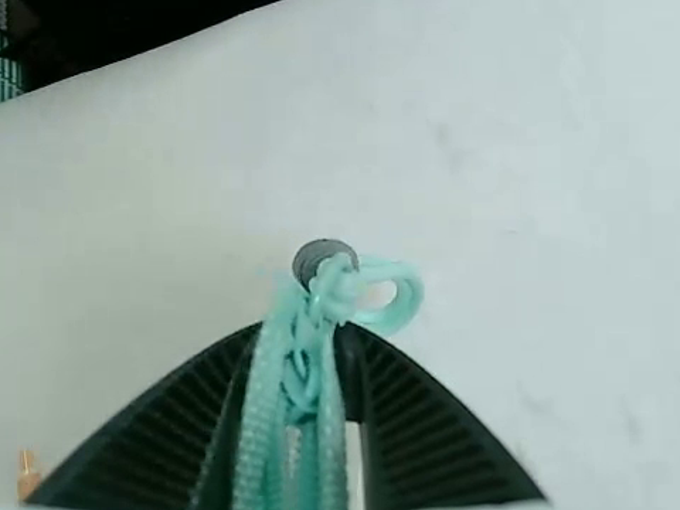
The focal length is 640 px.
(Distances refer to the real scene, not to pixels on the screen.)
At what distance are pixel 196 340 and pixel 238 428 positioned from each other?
8.96 inches

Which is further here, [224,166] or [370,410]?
[224,166]

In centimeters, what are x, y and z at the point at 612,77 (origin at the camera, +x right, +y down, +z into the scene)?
(13.3, -8.7, 31.4)

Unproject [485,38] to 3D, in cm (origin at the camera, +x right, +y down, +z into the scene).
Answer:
(7.6, -11.3, 33.4)

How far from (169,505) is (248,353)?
43mm

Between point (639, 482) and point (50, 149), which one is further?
point (50, 149)

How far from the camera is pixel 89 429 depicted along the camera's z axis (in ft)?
1.094

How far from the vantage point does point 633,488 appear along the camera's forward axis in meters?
0.272

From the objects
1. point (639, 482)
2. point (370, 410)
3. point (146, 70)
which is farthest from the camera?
point (146, 70)

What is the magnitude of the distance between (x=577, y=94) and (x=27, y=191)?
12.36 inches

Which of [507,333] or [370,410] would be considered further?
[507,333]

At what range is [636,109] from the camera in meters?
0.308

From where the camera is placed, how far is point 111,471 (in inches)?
3.35

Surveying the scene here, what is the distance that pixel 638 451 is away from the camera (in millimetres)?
275

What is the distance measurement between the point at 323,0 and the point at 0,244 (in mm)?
237

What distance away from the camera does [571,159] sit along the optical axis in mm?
309

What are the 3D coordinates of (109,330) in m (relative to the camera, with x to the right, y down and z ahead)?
(-0.125, 0.041, 0.345)

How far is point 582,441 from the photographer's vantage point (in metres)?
0.280

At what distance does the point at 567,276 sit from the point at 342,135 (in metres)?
0.134

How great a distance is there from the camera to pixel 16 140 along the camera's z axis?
15.39 inches

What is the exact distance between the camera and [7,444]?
1.122ft

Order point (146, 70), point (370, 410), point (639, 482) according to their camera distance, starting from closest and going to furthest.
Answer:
point (370, 410), point (639, 482), point (146, 70)

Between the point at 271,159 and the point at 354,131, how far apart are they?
48 millimetres
